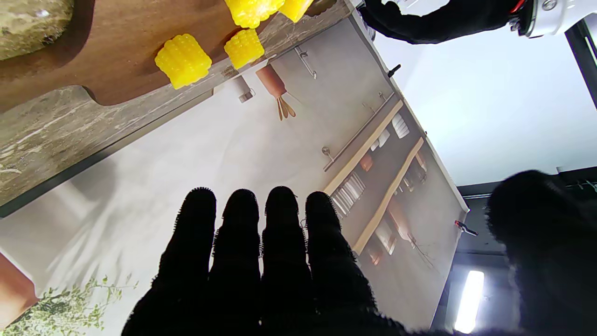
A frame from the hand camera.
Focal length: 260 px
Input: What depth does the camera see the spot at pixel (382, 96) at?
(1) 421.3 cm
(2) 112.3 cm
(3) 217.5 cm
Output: 2
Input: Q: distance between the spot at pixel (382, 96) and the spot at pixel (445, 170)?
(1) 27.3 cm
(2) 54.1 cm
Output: 2
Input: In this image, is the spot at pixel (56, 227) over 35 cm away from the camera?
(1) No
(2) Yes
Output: 2
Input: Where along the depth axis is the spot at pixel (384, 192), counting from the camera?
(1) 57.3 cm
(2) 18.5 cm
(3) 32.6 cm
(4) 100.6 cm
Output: 4
